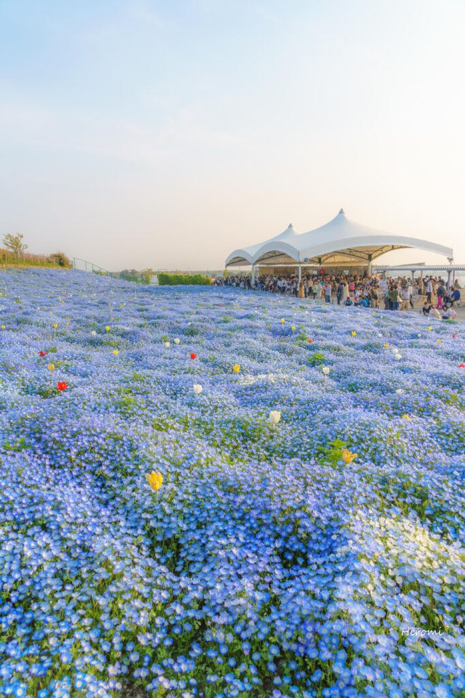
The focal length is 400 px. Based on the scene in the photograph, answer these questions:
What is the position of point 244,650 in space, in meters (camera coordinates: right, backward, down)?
(0.07, -2.22, 1.66)

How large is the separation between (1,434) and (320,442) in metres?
3.42

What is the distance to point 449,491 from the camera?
3.47 m

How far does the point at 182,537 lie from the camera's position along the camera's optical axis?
9.92ft

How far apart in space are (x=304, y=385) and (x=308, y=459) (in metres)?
2.59

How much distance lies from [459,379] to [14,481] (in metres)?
6.71

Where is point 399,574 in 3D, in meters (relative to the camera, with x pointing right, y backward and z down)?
(1.05, -2.54, 1.42)

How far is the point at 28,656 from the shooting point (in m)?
2.19

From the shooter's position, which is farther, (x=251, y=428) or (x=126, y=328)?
(x=126, y=328)

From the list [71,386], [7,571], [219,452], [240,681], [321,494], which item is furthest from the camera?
[71,386]

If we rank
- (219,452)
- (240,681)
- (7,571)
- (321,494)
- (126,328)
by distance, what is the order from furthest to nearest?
(126,328)
(219,452)
(321,494)
(7,571)
(240,681)

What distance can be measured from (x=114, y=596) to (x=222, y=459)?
1.72 m

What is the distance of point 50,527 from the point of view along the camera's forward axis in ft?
9.71

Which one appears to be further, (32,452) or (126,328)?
(126,328)

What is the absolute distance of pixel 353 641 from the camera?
213 centimetres

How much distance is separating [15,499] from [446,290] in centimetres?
2984

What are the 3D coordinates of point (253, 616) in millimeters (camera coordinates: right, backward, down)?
(124, -2363, 1565)

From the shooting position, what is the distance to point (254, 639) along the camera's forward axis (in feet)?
7.70

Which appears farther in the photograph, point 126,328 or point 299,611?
point 126,328

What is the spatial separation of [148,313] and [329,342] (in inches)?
285

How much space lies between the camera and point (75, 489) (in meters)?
3.40

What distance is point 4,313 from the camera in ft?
43.8

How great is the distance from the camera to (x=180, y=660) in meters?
2.22
